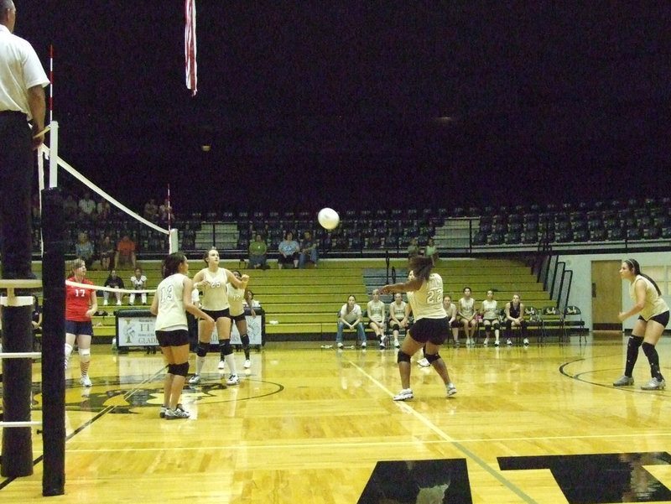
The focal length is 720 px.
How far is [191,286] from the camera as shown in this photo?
730 cm

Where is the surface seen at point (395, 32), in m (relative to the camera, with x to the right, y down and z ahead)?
(1.58, -5.78, 18.81)

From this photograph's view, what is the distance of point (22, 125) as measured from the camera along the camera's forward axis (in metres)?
4.24

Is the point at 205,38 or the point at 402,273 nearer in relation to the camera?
the point at 205,38

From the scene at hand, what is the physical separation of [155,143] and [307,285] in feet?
27.8

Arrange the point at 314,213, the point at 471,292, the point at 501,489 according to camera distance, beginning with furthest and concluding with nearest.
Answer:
1. the point at 314,213
2. the point at 471,292
3. the point at 501,489

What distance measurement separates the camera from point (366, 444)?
5855 mm

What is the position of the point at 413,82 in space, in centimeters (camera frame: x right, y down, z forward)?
(249, -539, 2275)

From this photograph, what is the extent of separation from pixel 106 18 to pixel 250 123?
27.6 feet

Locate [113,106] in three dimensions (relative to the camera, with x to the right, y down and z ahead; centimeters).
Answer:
(-757, -498, 2444)

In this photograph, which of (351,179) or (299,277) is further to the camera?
(351,179)

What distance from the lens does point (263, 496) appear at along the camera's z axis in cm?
434

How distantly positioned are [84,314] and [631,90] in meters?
18.7

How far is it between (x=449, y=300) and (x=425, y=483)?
13.0 meters

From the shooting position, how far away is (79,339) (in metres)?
10.3

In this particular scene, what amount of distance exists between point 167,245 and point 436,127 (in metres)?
10.7

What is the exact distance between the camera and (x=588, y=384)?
9750 millimetres

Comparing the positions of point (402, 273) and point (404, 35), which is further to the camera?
point (402, 273)

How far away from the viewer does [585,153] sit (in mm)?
26516

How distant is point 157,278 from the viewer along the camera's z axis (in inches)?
868

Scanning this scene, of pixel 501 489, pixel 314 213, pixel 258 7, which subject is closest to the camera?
pixel 501 489

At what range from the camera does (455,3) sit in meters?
17.2

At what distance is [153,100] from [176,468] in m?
20.3
